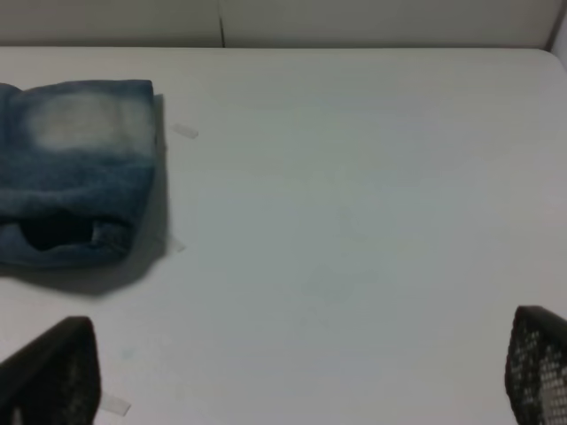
am i right that the spot at (453, 382) is further from camera than the shorts at (76, 168)
Write 1 for yes and 0 for no.
0
Depth estimate for the spot at (369, 218), please. (Unit: cm)
49.3
Give me the range from the camera to the spot at (430, 199). (Unit: cm)
50.9
Not the pixel distance, the real one: how far is the spot at (430, 199) from the shorts at (76, 168) (cm)?
31.9
distance from camera to the spot at (193, 342) (cm)?
40.9
